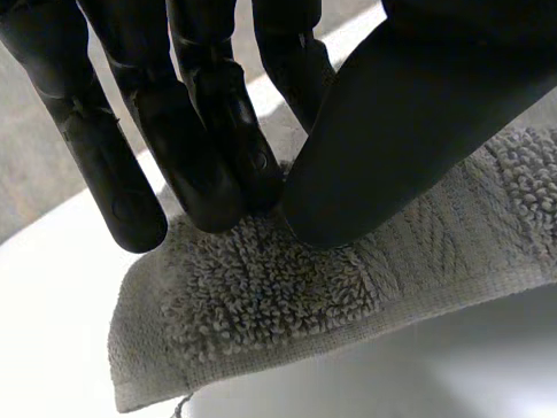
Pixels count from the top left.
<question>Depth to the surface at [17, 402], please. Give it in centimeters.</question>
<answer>26.4 cm</answer>
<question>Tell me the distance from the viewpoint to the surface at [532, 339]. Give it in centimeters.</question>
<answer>14.2 cm</answer>
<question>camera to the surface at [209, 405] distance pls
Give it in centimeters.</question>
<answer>18.5 cm</answer>
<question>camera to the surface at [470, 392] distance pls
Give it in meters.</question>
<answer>0.137 m</answer>
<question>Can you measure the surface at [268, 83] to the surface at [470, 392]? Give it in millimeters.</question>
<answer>531 mm</answer>
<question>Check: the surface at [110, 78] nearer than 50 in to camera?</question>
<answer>yes</answer>
